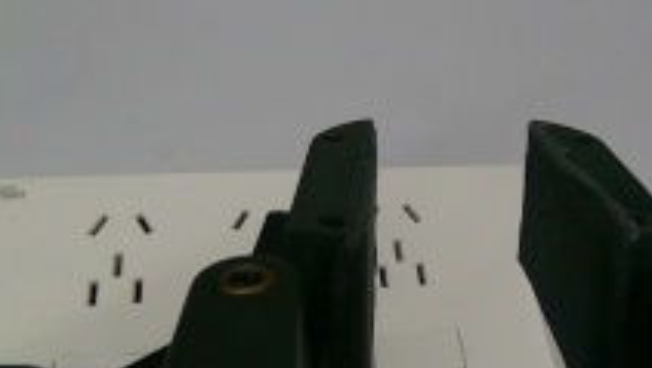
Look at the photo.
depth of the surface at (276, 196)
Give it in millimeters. 229 millimeters
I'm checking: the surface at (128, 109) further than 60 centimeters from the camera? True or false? false
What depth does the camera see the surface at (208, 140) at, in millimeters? 269 millimeters
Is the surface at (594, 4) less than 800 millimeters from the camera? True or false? true
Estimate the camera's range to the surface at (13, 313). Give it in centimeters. 20 centimeters
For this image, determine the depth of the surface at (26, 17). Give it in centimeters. 30 centimeters
